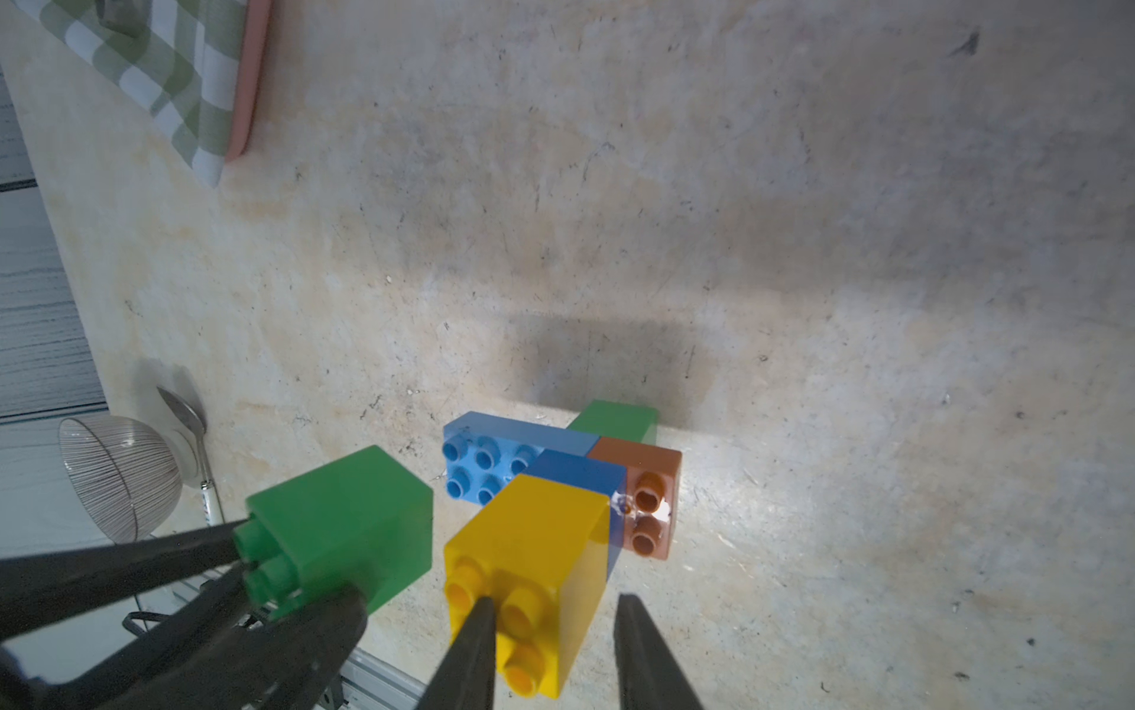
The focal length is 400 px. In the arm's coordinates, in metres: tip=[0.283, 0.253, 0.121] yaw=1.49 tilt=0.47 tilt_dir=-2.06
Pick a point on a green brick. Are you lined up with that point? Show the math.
Green brick: at (628, 422)
Where the gripper would land: (563, 604)
Error right in the picture ≈ -0.011 m (measured parallel to the ground, though from here the point appears right of the landing spot)
Error up in the picture ≈ 0.008 m
Picture right, in the arm's axes = (cos(yaw), sin(yaw)) = (cos(1.49), sin(1.49)) = (0.081, 0.997)
Picture up, in the arm's axes = (-sin(yaw), cos(yaw)) = (-0.997, 0.081)
Move = error right × picture right + error up × picture up = -0.011 × (0.081, 0.997) + 0.008 × (-0.997, 0.081) = (-0.009, -0.010) m
Goal = tip + move = (0.283, 0.253) + (-0.009, -0.010) = (0.274, 0.243) m
Length of the move = √((-0.009)² + (-0.010)²) = 0.013 m
Lined up (within 0.02 m)? 0.013 < 0.02, so yes
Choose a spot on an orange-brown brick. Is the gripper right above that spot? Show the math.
Orange-brown brick: at (652, 464)
Where the gripper would land: (563, 604)
Error right in the picture ≈ 0.008 m
Error up in the picture ≈ 0.010 m
Picture right, in the arm's axes = (cos(yaw), sin(yaw)) = (cos(1.49), sin(1.49)) = (0.081, 0.997)
Picture up, in the arm's axes = (-sin(yaw), cos(yaw)) = (-0.997, 0.081)
Move = error right × picture right + error up × picture up = 0.008 × (0.081, 0.997) + 0.010 × (-0.997, 0.081) = (-0.009, 0.009) m
Goal = tip + move = (0.283, 0.253) + (-0.009, 0.009) = (0.274, 0.262) m
Length of the move = √((-0.009)² + 0.009²) = 0.013 m
Lined up (within 0.02 m)? 0.013 < 0.02, so yes
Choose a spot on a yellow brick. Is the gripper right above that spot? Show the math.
Yellow brick: at (526, 555)
Where the gripper would land: (563, 604)
Error right in the picture ≈ -0.009 m
Error up in the picture ≈ 0.011 m
Picture right, in the arm's axes = (cos(yaw), sin(yaw)) = (cos(1.49), sin(1.49)) = (0.081, 0.997)
Picture up, in the arm's axes = (-sin(yaw), cos(yaw)) = (-0.997, 0.081)
Move = error right × picture right + error up × picture up = -0.009 × (0.081, 0.997) + 0.011 × (-0.997, 0.081) = (-0.012, -0.008) m
Goal = tip + move = (0.283, 0.253) + (-0.012, -0.008) = (0.271, 0.245) m
Length of the move = √((-0.012)² + (-0.008)²) = 0.014 m
Lined up (within 0.02 m)? 0.014 < 0.02, so yes
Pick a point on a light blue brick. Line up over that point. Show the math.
Light blue brick: at (490, 447)
Where the gripper would land: (563, 604)
Error right in the picture ≈ -0.056 m
Error up in the picture ≈ 0.006 m
Picture right, in the arm's axes = (cos(yaw), sin(yaw)) = (cos(1.49), sin(1.49)) = (0.081, 0.997)
Picture up, in the arm's axes = (-sin(yaw), cos(yaw)) = (-0.997, 0.081)
Move = error right × picture right + error up × picture up = -0.056 × (0.081, 0.997) + 0.006 × (-0.997, 0.081) = (-0.011, -0.055) m
Goal = tip + move = (0.283, 0.253) + (-0.011, -0.055) = (0.272, 0.198) m
Length of the move = √((-0.011)² + (-0.055)²) = 0.056 m
Already lined up (within 0.02 m)? 0.056 ≥ 0.02, so no
